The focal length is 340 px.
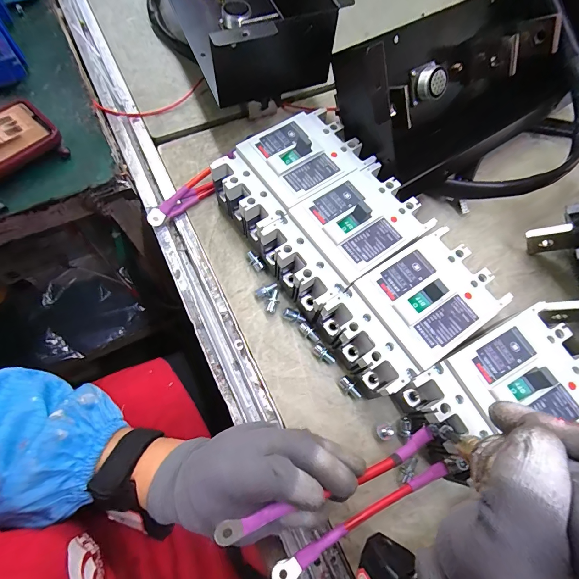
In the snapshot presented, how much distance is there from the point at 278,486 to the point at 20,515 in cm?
19.0

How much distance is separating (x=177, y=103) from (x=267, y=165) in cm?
21.0

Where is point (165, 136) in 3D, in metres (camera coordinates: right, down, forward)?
(-0.157, -0.192, 0.425)

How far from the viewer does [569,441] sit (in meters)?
0.156

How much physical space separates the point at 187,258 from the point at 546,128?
50.8cm

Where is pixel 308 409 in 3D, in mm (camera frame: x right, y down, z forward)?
(17, 113, 317)

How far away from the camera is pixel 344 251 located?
12.00 inches

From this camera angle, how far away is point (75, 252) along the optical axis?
699 mm

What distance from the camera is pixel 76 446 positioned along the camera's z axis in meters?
0.257

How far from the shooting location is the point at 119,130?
0.422 meters

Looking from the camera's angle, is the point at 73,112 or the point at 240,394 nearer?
the point at 240,394

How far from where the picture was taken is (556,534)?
120 millimetres

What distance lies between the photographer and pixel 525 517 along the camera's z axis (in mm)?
125

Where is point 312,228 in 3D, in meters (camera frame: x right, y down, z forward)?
(0.021, -0.056, 0.311)

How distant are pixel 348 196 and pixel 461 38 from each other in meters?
0.279

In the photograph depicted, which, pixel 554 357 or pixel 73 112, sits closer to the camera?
pixel 554 357

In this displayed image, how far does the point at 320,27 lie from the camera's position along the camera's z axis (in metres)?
0.335

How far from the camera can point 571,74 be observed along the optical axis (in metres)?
0.421

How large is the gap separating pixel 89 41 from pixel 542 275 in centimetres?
67.6

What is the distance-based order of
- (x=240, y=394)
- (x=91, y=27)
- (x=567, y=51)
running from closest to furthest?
1. (x=240, y=394)
2. (x=567, y=51)
3. (x=91, y=27)

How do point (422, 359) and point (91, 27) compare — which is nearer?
point (422, 359)

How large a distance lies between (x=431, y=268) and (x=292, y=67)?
0.261 meters

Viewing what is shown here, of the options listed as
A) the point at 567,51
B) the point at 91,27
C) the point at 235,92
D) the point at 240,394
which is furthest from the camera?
the point at 91,27
